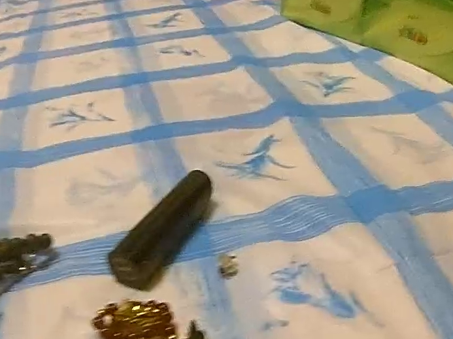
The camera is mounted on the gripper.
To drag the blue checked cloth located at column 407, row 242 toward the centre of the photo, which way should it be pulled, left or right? Left
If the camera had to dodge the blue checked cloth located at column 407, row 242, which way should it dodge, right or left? Left
